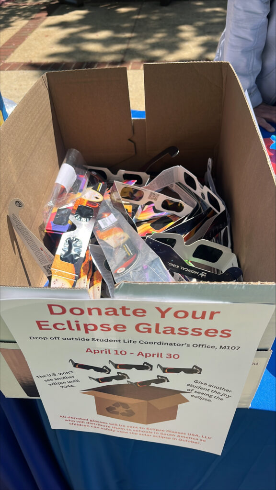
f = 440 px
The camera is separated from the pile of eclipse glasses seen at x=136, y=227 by 77.5 cm.
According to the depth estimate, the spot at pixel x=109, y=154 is 89.4 cm from the camera.
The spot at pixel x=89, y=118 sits 83.0 cm from the camera.
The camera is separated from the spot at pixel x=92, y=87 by 78.3 cm.
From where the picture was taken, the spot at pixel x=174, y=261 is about 63.8 cm away.
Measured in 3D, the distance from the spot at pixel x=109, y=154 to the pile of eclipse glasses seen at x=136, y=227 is 20.1 cm.
